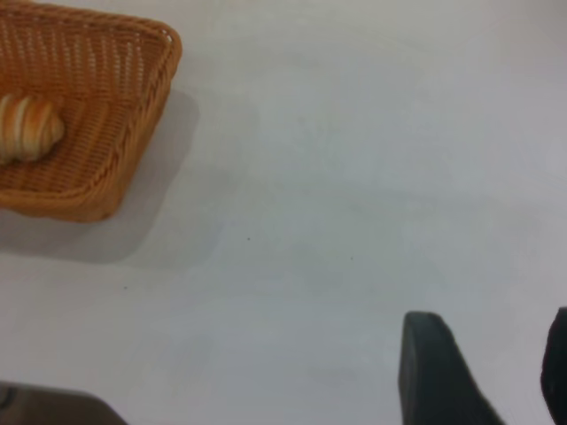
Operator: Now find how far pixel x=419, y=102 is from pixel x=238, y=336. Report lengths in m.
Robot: roughly 0.300 m
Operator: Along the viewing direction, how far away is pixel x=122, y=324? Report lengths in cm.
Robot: roughly 42.6 cm
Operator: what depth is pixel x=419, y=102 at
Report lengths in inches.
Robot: roughly 21.6 in
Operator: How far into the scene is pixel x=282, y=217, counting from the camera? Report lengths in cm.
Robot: roughly 47.8 cm
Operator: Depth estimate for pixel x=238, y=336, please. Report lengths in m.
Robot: roughly 0.422 m
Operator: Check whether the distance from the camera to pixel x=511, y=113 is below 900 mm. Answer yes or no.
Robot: yes
